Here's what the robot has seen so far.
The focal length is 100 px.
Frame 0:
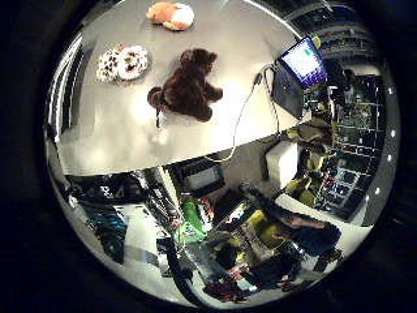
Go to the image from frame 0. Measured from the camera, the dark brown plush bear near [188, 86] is 173 millimetres away.
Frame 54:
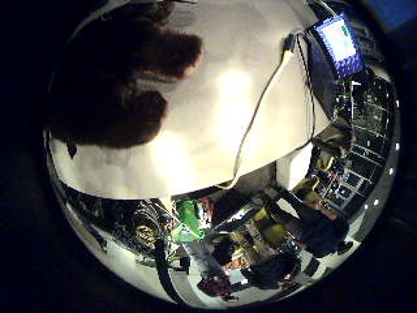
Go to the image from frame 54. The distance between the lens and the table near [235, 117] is 141 millimetres.
